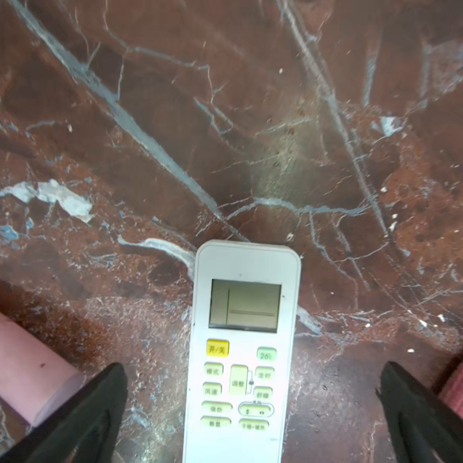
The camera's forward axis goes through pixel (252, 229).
How far is the white remote from the fingertips along the camera's axes (x right, y up, z backward)? Express x, y, z in mm as the signed offset from the fingertips to it.
(-2, 27, -48)
